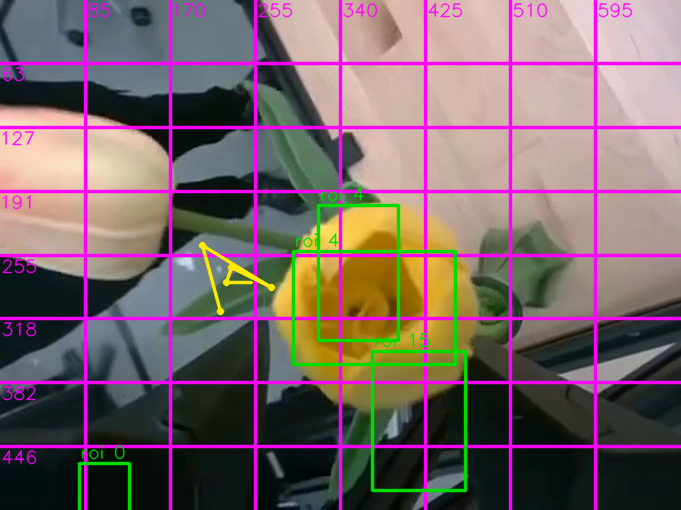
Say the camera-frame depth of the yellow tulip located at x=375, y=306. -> ~7.0 cm.
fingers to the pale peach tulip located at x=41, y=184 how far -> ~7.3 cm.
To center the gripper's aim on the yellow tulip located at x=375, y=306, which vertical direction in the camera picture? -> Up.
